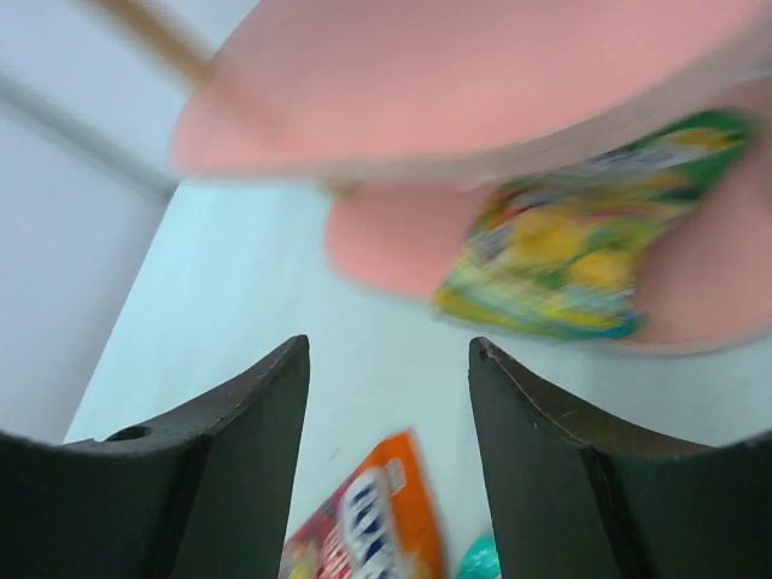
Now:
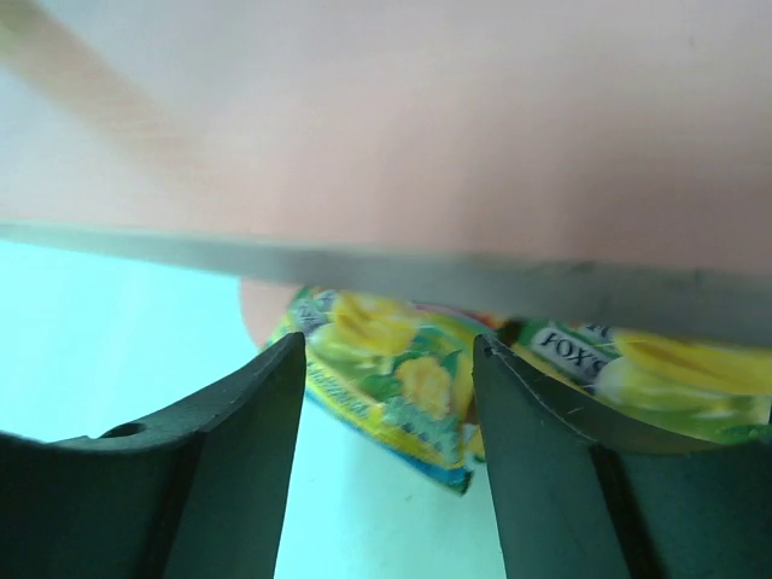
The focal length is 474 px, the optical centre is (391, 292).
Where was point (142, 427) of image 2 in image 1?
on the gripper
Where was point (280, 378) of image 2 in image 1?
on the gripper
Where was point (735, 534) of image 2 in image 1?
on the gripper
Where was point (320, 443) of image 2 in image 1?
[353, 340]
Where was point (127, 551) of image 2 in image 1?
on the gripper
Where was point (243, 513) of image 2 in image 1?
on the gripper
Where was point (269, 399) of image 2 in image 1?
on the gripper
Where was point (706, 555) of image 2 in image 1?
on the gripper
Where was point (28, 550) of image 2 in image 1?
on the gripper
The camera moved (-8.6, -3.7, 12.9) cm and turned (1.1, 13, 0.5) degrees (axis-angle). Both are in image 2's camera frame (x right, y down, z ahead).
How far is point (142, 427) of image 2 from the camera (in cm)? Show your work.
In image 1: it moves with the camera, so can't triangulate
Depth by eye ~ 7.8 cm
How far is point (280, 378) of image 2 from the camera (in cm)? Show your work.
In image 1: it moves with the camera, so can't triangulate
Depth by eye ~ 11.7 cm
